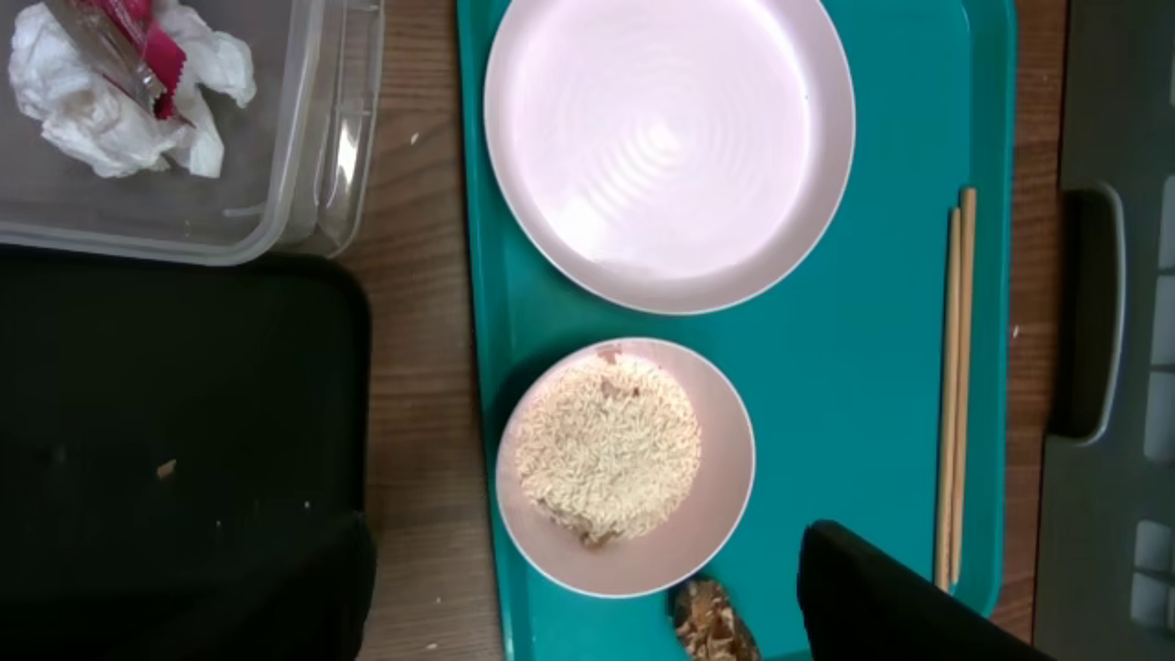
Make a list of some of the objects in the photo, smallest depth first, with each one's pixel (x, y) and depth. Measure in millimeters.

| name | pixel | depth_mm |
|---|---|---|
| clear plastic container | [296, 160] | 176 |
| white crumpled tissue | [85, 116] | 214 |
| black tray | [167, 434] | 264 |
| pink bowl | [704, 524] | 291 |
| pink plate | [667, 156] | 303 |
| teal tray | [836, 368] | 340 |
| gray plastic crate | [1106, 577] | 355 |
| wooden chopstick | [944, 537] | 364 |

